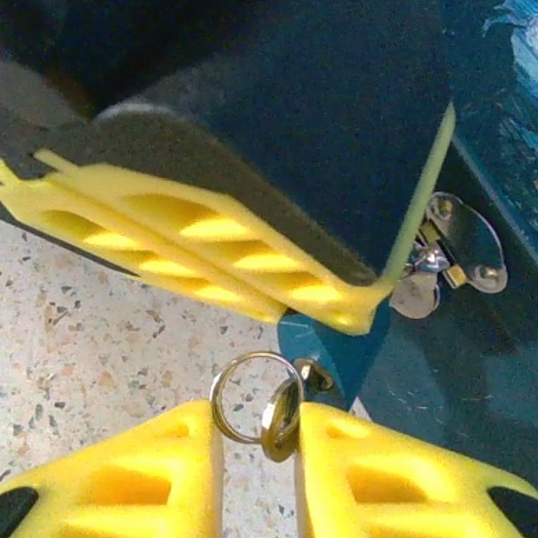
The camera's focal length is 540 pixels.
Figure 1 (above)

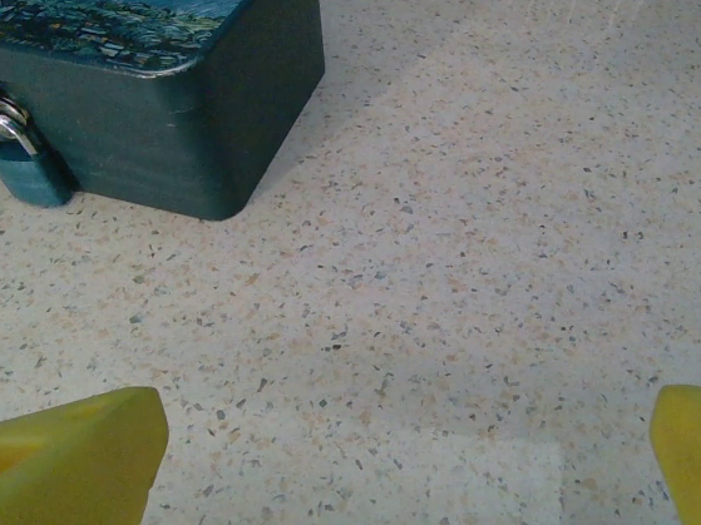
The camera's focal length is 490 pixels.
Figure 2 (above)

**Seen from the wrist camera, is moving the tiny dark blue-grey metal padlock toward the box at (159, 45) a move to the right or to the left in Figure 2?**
Right

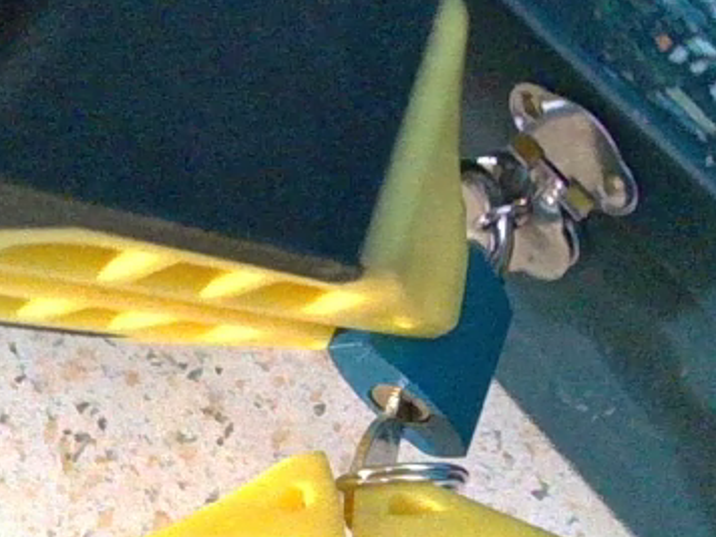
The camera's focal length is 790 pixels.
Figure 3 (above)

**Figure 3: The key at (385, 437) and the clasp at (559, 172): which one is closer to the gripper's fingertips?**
The key

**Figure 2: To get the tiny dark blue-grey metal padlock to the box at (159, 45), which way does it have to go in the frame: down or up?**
Up

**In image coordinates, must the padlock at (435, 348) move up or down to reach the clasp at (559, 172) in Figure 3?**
Up

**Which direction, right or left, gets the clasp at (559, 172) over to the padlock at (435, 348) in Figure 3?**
Left

